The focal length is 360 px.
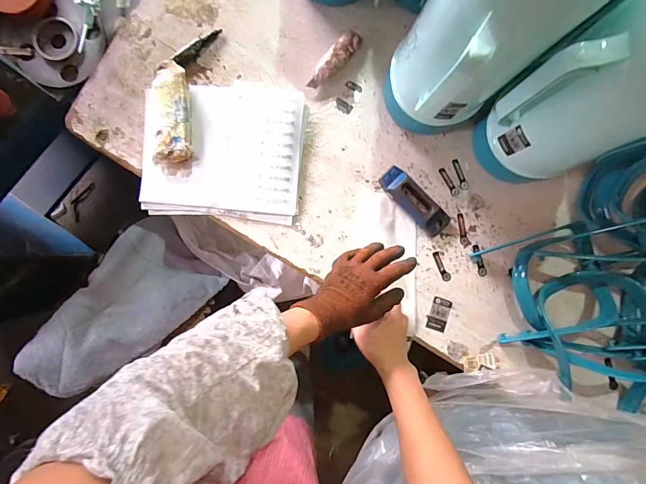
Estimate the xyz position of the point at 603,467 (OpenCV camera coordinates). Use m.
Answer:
(0.366, 0.297, 0.491)

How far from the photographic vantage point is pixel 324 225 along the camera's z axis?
610 millimetres

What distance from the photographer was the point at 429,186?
634mm

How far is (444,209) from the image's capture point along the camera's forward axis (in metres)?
0.63

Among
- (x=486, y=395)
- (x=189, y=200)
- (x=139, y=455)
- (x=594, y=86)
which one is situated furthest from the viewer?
(x=486, y=395)

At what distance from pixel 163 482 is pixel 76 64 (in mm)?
677

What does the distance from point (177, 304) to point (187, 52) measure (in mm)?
479

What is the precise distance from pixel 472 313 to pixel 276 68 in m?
0.54

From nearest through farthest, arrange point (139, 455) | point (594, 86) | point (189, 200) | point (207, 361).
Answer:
point (139, 455) < point (207, 361) < point (594, 86) < point (189, 200)

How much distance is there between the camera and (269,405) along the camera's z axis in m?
0.33

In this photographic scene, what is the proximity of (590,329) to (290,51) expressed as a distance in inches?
27.15

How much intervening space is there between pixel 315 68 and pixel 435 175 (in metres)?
0.27

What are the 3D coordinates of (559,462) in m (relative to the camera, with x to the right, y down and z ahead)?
(0.319, 0.301, 0.503)

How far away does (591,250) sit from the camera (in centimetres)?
64.8

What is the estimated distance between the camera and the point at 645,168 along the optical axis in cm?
62.8

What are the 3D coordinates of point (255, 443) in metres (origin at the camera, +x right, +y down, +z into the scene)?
(-0.060, 0.177, 0.307)

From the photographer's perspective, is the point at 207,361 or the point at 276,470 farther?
the point at 276,470

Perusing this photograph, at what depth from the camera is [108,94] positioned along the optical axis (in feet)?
1.88

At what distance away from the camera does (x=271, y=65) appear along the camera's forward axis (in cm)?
62.2

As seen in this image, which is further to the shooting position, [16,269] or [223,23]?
[16,269]

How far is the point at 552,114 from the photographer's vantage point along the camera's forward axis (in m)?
0.48

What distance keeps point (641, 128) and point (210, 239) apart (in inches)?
27.79

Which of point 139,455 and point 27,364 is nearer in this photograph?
point 139,455
